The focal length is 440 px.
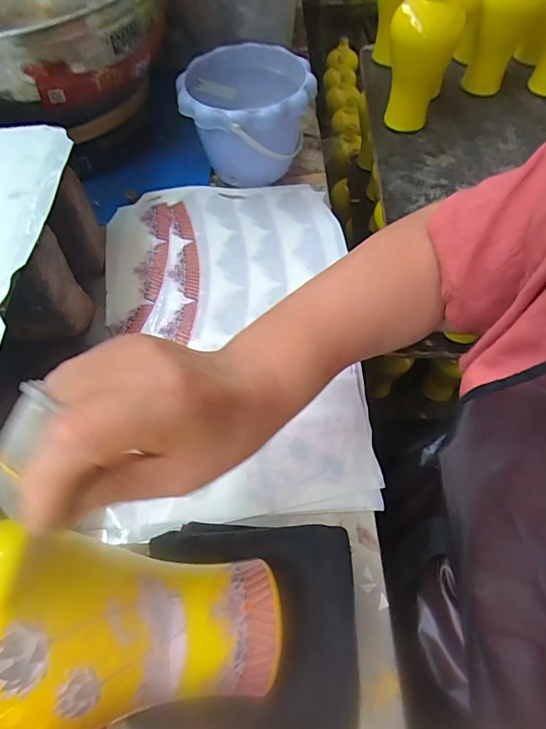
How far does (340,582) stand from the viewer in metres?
0.292

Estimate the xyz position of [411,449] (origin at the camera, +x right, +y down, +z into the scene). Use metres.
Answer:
(0.150, 0.092, 0.482)

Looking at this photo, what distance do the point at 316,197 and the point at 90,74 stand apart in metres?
0.280

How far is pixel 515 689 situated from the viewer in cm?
20.4

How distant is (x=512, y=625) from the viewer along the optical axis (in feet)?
0.701

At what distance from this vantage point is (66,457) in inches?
6.01

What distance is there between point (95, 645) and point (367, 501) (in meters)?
0.236

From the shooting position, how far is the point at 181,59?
70.7 cm

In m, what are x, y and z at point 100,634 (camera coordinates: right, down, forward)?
(-0.078, 0.122, 0.200)

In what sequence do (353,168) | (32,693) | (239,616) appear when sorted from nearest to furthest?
(32,693), (239,616), (353,168)

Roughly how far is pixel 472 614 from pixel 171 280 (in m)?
0.415

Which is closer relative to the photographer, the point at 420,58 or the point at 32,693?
the point at 32,693

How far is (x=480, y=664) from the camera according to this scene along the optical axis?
0.225 m

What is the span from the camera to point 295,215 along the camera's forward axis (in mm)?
541

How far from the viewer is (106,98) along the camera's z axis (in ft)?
1.601

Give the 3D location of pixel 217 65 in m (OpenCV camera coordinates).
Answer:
(-0.069, -0.372, 0.552)

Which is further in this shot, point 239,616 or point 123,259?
point 123,259

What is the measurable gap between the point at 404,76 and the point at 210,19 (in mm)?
320

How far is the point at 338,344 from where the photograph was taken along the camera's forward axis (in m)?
0.272

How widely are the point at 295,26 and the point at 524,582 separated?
869 millimetres

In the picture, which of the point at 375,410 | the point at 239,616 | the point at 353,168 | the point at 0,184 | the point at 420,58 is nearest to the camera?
the point at 239,616

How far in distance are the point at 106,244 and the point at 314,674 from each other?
0.474 meters
